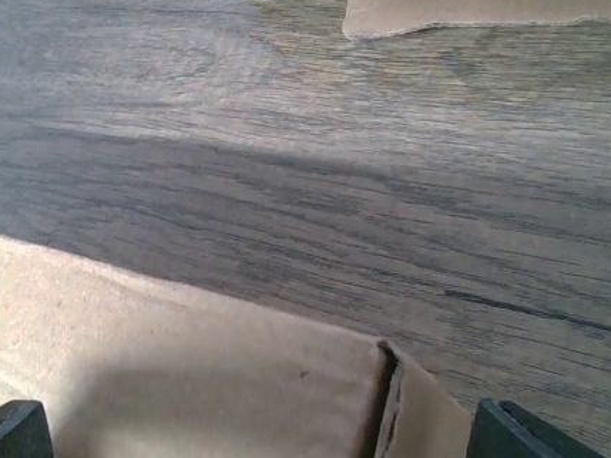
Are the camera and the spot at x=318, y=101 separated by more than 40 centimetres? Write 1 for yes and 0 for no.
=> 0
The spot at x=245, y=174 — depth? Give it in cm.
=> 21.3 centimetres.
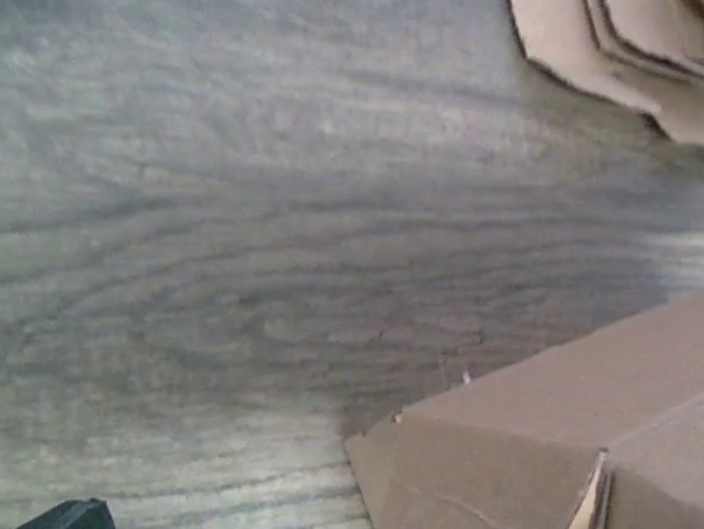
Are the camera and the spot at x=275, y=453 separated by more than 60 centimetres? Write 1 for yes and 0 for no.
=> 0
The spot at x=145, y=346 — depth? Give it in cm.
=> 24.9 centimetres.
